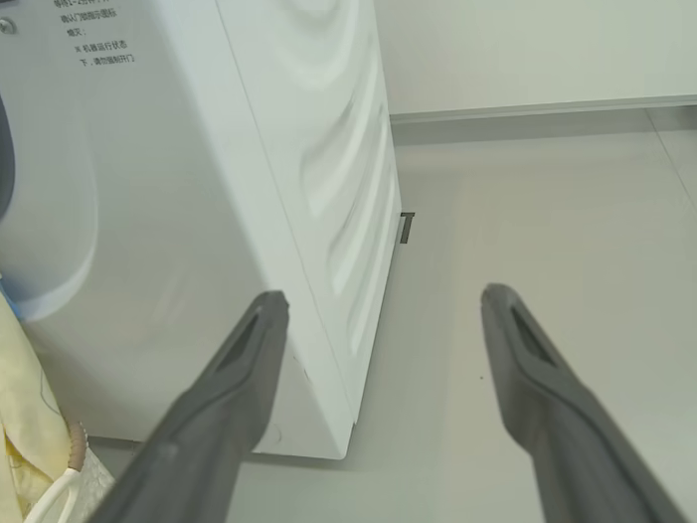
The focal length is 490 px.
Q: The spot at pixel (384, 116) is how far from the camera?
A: 24.3 in.
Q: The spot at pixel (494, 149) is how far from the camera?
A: 31.6 in.
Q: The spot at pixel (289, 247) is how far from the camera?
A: 13.4 in.
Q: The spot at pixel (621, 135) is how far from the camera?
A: 30.3 in.
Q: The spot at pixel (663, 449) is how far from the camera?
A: 17.2 in.
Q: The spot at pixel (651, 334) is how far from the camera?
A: 20.4 in.
